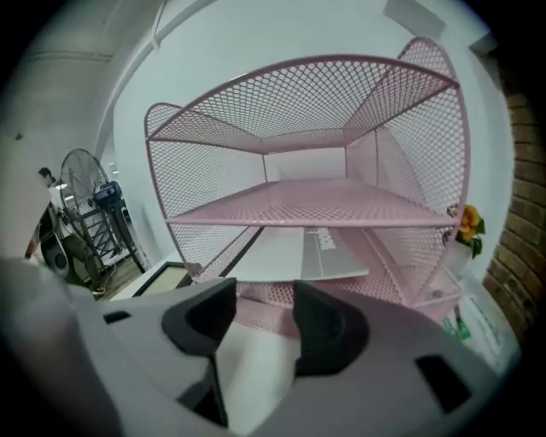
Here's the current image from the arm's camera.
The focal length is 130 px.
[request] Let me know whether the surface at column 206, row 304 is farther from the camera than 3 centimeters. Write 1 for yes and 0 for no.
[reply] 1
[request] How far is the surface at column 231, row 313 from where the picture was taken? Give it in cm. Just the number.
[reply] 7.7
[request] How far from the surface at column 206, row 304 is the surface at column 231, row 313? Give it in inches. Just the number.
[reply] 1.2
